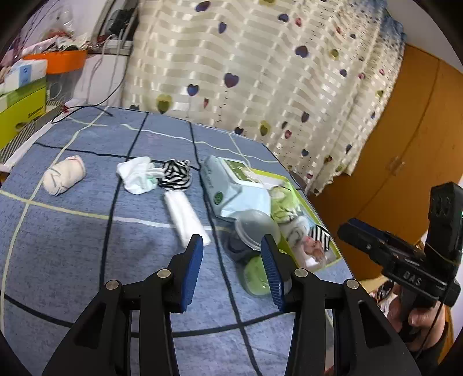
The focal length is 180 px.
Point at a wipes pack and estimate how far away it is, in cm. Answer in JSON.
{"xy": [233, 188], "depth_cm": 29.7}
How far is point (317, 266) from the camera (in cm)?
27.1
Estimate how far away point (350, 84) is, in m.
0.649
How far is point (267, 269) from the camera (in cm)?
9.9
